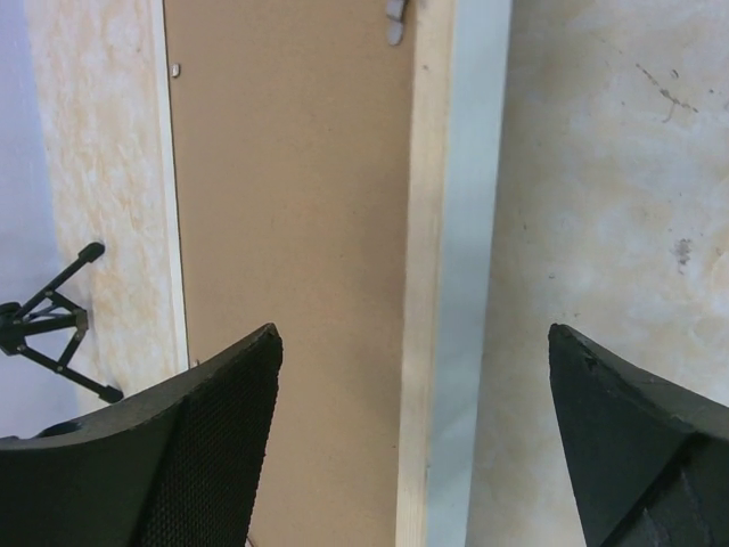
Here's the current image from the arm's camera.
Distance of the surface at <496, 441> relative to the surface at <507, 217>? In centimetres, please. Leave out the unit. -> 12.9
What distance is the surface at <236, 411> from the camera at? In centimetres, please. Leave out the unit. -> 11.3
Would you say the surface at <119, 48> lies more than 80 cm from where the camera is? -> No.
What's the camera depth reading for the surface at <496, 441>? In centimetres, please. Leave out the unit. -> 27.5
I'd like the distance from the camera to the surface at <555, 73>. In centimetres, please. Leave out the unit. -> 21.8
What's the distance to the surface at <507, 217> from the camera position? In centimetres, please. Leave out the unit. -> 24.6
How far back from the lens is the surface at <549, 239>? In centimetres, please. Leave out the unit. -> 23.6
